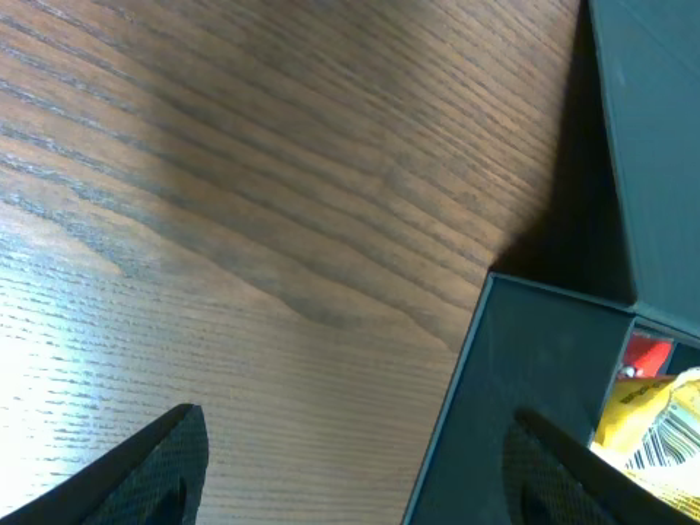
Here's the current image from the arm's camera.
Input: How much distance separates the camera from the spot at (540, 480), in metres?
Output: roughly 0.078 metres
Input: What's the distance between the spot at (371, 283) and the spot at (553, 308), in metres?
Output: roughly 0.088 metres
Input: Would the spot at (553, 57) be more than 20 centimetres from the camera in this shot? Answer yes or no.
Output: yes
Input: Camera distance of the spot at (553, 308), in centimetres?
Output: roughly 22.6 centimetres
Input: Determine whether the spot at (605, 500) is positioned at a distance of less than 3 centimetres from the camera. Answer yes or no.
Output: no
